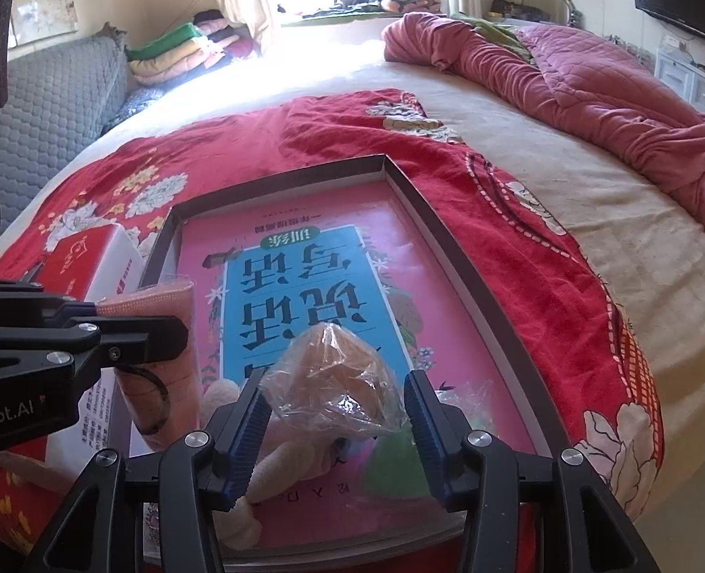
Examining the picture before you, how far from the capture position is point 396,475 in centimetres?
11.7

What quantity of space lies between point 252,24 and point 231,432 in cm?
278.0

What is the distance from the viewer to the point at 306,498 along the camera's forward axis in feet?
0.43

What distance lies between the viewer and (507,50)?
1.933 feet

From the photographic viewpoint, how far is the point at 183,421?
12.6 centimetres

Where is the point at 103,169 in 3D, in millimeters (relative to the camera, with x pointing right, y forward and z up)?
(-538, 511, 261)

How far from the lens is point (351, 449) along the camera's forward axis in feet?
0.49

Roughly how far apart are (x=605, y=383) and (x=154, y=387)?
9.43 inches

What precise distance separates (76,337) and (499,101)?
2.474 ft

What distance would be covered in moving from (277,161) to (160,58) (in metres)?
1.77

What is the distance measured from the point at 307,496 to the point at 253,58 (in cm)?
260.2

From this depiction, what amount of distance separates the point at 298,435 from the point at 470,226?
0.684 ft

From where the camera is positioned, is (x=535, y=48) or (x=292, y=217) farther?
(x=535, y=48)

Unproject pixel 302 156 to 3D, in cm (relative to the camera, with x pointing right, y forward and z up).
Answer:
(-6.4, 39.2, 17.0)

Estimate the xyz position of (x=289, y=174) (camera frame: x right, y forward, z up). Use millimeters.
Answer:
(-61, 299, 109)

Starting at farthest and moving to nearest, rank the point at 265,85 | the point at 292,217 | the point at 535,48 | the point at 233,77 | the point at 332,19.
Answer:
the point at 332,19 > the point at 233,77 > the point at 265,85 > the point at 535,48 > the point at 292,217

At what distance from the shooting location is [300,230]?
276mm

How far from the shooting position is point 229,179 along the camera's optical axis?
1.230ft

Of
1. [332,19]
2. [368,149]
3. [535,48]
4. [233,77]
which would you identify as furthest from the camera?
[332,19]

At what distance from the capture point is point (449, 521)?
10.7cm

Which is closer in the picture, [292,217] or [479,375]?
[479,375]

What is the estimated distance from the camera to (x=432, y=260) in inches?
9.27

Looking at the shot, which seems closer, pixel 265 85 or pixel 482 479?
pixel 482 479
